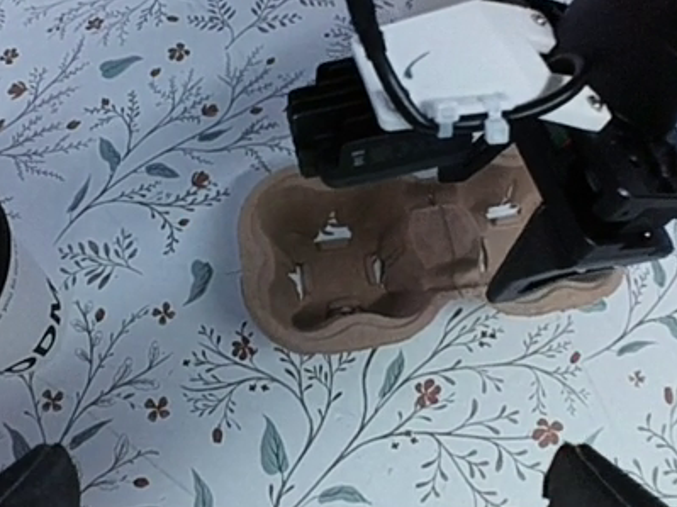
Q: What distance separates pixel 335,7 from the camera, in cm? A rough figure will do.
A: The depth is 41 centimetres.
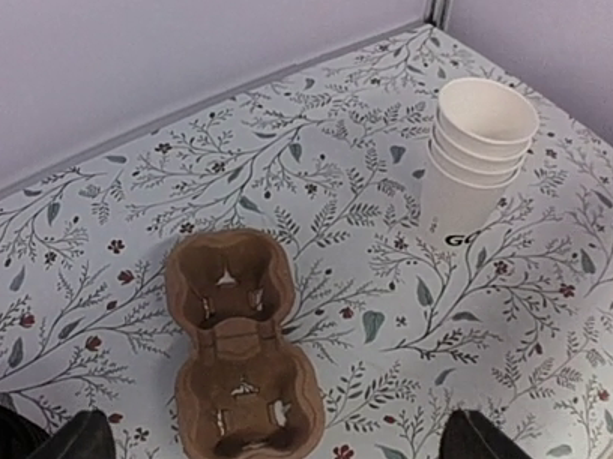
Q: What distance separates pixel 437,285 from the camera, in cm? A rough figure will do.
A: The depth is 48 centimetres.
